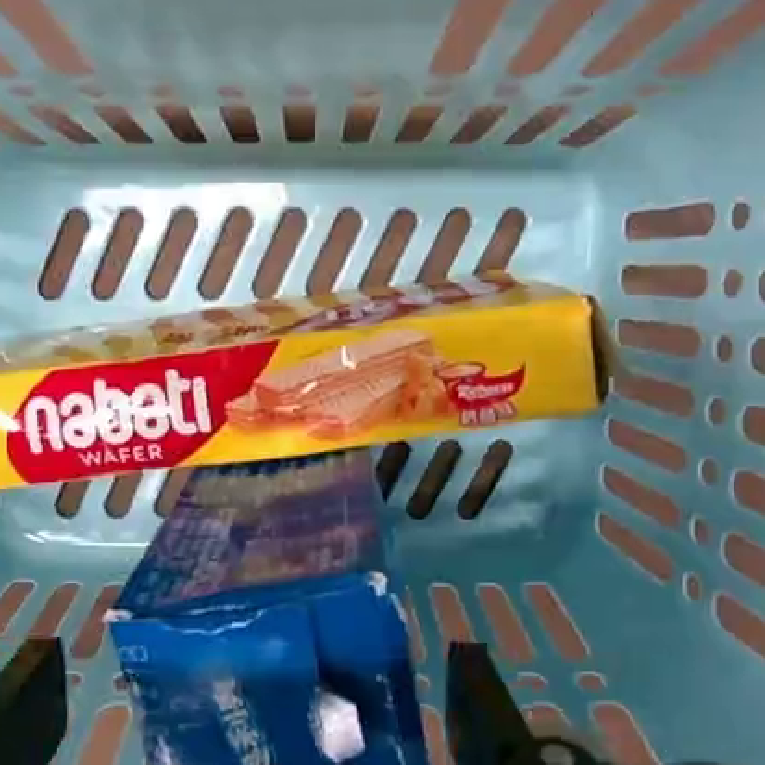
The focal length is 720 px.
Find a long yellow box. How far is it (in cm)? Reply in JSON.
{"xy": [258, 395], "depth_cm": 20.5}
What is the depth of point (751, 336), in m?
0.201
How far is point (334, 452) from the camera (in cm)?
21.3
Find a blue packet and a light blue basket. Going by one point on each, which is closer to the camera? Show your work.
Blue packet: at (276, 730), depth ≈ 13.6 cm
Light blue basket: at (739, 249), depth ≈ 20.4 cm
Compare the depths: 13.6 < 20.4
Answer: blue packet
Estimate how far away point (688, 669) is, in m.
0.220
